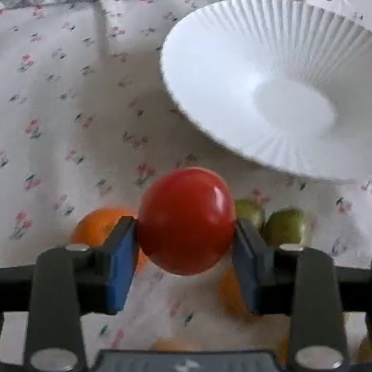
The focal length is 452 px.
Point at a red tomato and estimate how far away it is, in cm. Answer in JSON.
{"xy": [187, 221], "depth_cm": 13.4}
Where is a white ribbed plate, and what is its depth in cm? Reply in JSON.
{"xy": [222, 54], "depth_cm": 36.2}
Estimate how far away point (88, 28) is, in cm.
40.4
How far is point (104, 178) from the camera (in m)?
0.288
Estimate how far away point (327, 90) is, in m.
0.367
